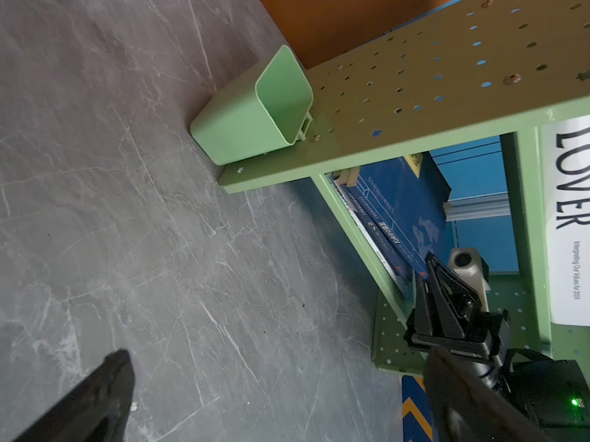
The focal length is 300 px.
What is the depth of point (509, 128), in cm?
18.3
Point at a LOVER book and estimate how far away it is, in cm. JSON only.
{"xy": [579, 210], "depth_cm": 23.2}
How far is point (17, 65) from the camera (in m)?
0.205
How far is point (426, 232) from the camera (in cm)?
38.4
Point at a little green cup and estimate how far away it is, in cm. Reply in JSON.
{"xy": [257, 113], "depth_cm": 24.9}
